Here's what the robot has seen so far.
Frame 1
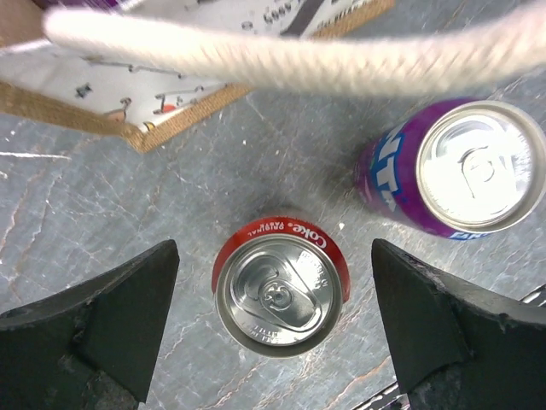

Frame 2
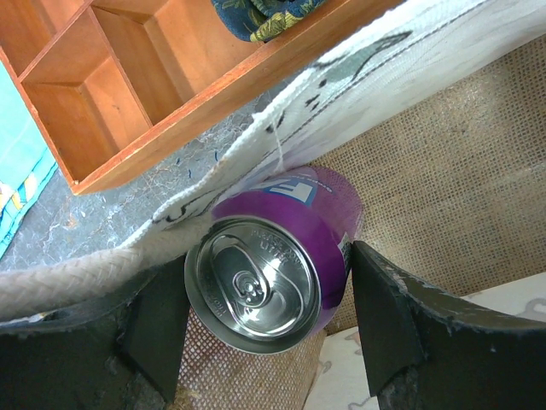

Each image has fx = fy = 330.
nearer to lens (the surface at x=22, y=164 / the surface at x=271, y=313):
the surface at x=271, y=313
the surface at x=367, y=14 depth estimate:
16.3 cm
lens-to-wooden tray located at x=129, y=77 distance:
19.8 cm
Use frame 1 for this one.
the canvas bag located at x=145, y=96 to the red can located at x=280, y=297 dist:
15.0 cm
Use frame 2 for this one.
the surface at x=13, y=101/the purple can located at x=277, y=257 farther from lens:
the surface at x=13, y=101
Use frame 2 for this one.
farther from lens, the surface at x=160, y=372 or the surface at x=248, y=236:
the surface at x=248, y=236
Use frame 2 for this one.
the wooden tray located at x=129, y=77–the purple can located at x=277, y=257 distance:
15.4 cm
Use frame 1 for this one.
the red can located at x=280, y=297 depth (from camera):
13.9 cm
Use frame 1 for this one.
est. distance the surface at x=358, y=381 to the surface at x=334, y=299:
15.5 cm
